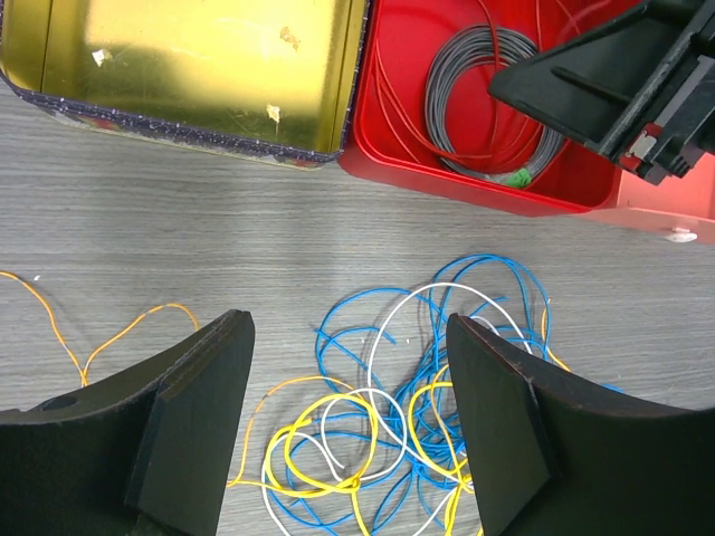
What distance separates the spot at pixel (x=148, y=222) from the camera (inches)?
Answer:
10 inches
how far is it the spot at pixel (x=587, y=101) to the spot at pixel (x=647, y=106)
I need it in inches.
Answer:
1 inch
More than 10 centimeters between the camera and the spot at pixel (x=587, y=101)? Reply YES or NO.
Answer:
YES
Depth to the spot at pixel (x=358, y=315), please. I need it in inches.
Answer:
12 inches
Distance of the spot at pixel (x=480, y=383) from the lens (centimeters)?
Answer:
11 centimeters
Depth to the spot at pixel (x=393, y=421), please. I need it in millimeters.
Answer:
312 millimeters
